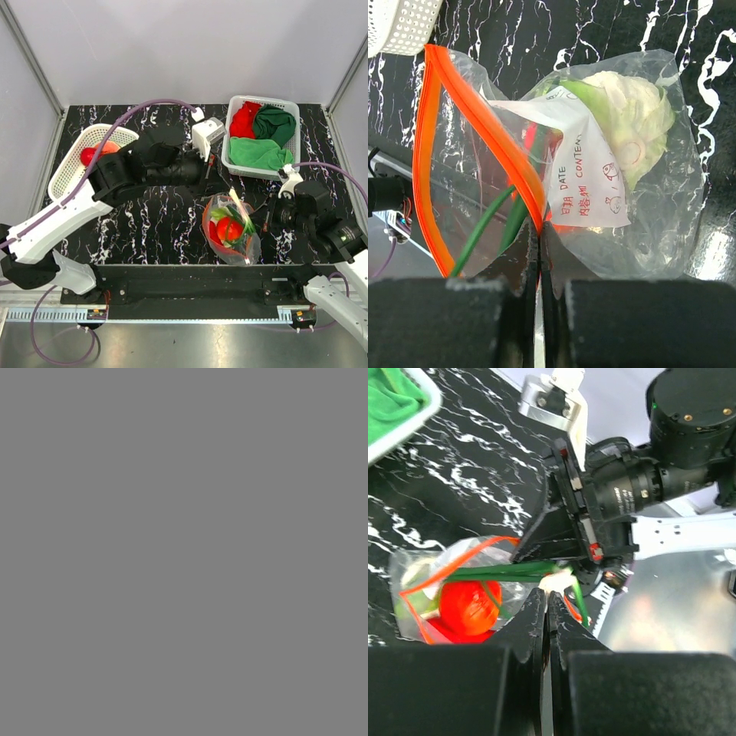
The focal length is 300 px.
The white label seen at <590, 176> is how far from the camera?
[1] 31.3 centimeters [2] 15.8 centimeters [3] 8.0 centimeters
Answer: 2
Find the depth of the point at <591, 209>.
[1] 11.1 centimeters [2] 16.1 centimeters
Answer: 2
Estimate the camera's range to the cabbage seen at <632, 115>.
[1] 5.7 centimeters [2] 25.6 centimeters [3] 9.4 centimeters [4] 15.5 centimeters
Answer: 2
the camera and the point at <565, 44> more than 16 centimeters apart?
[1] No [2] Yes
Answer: 2
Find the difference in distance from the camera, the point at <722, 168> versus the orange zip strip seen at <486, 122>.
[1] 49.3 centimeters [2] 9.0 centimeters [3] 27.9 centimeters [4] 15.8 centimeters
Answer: 4
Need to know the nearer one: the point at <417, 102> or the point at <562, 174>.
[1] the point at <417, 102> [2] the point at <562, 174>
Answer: 2
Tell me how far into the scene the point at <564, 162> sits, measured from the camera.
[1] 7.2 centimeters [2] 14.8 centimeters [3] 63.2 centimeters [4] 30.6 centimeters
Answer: 2
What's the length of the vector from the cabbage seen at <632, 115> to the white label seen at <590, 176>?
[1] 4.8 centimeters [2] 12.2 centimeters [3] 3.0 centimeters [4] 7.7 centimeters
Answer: 2
